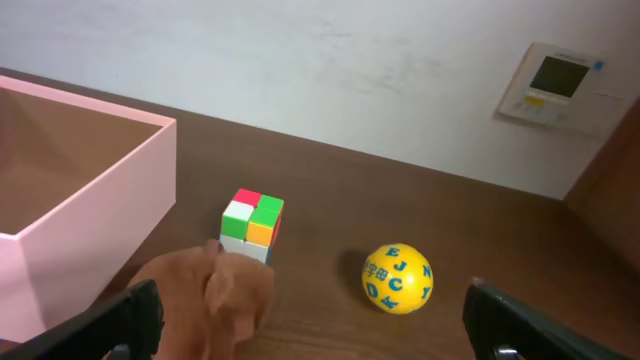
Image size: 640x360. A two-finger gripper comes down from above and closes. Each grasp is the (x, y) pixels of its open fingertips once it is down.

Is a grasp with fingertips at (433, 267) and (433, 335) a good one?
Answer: No

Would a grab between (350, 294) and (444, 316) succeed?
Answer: No

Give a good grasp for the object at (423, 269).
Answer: [[354, 259], [438, 308]]

